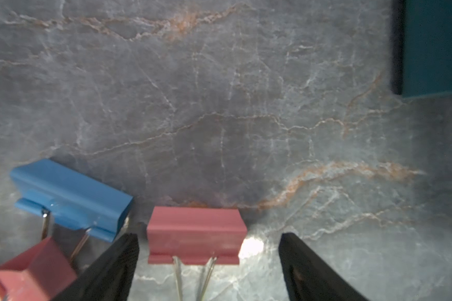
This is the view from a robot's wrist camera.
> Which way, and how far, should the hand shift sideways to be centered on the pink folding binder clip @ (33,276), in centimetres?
From here, 7.5 cm left.
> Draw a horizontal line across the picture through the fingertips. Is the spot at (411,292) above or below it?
The spot at (411,292) appears below the fingertips in the picture.
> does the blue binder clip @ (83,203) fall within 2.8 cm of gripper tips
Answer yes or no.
no
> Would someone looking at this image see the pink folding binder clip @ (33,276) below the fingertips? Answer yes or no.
Yes.
